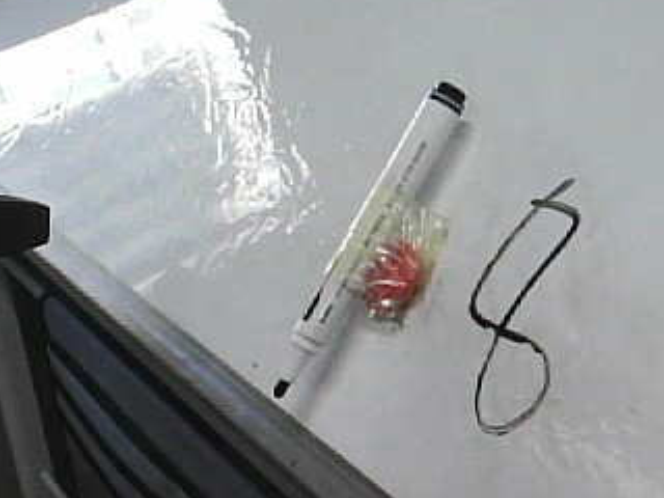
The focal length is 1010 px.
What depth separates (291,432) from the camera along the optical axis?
1.353 feet

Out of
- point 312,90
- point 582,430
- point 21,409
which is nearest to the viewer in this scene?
point 582,430

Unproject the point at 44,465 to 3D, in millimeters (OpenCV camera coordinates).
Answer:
(-318, 242, 1148)

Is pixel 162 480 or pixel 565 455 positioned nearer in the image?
pixel 565 455

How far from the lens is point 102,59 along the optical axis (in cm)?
67.5

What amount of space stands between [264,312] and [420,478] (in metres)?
0.13

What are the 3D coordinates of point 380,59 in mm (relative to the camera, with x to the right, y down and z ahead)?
(22, -85, 461)

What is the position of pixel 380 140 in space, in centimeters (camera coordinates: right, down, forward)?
(2.1, -4.7, 43.9)

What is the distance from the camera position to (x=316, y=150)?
0.47 m

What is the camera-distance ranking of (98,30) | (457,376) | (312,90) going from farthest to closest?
(98,30), (312,90), (457,376)

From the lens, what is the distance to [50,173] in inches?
26.53

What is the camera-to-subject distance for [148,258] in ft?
1.80

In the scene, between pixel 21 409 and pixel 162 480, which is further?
pixel 21 409

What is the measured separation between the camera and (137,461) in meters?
0.59

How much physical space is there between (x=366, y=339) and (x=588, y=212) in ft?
0.35

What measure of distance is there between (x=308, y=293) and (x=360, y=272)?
1.55 inches

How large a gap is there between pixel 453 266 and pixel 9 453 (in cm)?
91.5

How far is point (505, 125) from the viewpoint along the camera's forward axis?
1.278 feet

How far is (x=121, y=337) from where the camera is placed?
540 mm

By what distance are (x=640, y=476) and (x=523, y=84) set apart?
163 mm

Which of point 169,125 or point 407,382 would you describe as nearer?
point 407,382

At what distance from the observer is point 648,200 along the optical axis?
329 millimetres

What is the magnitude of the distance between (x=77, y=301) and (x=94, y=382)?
0.06 metres
